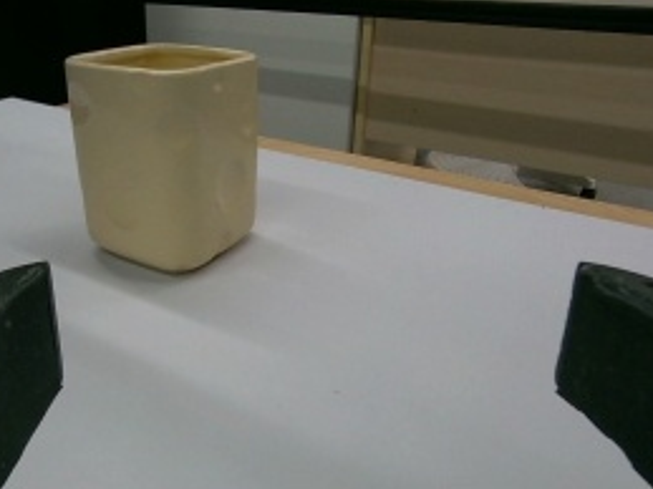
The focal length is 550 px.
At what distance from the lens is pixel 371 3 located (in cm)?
111.8

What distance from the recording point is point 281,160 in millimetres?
482

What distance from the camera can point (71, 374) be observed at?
21.9 cm

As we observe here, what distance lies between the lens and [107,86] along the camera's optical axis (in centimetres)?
25.1

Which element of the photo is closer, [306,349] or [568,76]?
[306,349]

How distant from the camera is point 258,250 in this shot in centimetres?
32.7

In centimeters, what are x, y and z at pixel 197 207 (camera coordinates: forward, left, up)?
(27.7, 6.7, 1.9)

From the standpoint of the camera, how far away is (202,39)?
1.631m

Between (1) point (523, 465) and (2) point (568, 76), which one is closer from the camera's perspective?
(1) point (523, 465)

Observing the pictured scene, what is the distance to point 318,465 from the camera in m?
0.190

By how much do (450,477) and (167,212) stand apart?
0.174 meters

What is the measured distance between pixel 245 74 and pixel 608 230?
0.855ft

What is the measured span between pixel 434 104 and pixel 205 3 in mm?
635

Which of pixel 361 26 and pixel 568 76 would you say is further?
pixel 361 26

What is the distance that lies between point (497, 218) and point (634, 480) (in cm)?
22.0

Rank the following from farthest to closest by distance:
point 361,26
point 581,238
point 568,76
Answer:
point 361,26, point 568,76, point 581,238

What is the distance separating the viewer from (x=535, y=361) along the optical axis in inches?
9.97

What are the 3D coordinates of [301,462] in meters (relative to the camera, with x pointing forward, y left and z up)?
(0.191, 0.009, -0.076)

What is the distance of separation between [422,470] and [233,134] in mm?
184

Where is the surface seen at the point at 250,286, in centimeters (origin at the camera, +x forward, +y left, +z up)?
(29.2, 4.1, -2.2)

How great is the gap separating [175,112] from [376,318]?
0.138 metres

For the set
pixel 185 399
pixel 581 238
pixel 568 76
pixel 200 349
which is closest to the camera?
pixel 185 399

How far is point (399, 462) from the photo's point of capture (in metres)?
0.196
